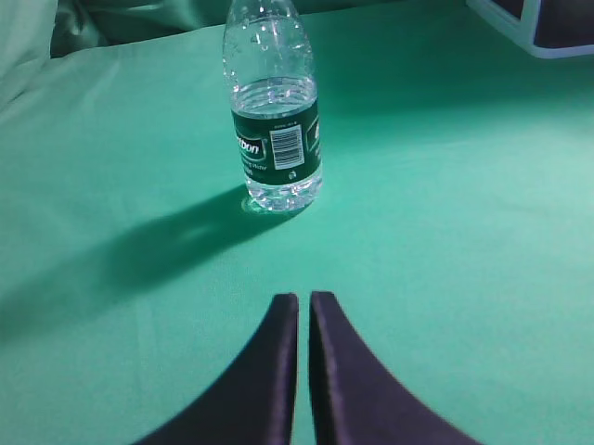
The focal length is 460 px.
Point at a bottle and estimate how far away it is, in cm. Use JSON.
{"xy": [266, 48], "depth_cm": 27.9}
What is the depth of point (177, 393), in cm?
24.9
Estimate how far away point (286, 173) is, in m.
0.322
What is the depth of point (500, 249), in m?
0.300
